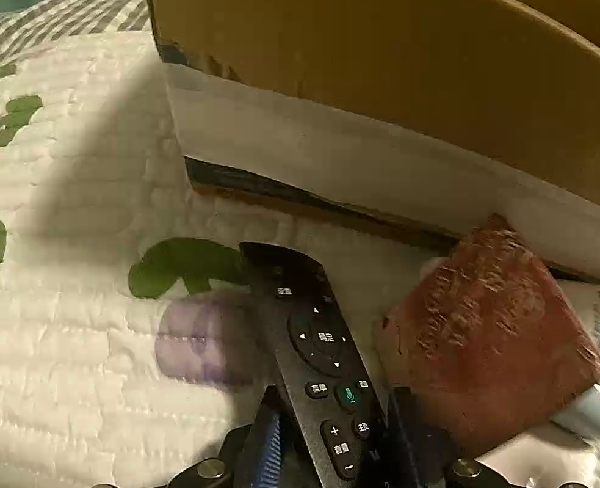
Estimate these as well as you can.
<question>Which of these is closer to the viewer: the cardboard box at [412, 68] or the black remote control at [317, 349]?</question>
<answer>The cardboard box.</answer>
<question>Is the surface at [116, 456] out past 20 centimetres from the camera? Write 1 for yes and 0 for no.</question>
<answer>0</answer>
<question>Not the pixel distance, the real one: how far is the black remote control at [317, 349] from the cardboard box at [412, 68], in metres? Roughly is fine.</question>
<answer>0.08 metres.</answer>
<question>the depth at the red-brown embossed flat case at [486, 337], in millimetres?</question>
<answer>98 millimetres.</answer>
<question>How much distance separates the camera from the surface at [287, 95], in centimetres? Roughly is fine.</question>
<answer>10 centimetres.</answer>
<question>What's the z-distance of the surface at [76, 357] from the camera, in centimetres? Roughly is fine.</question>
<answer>11 centimetres.</answer>
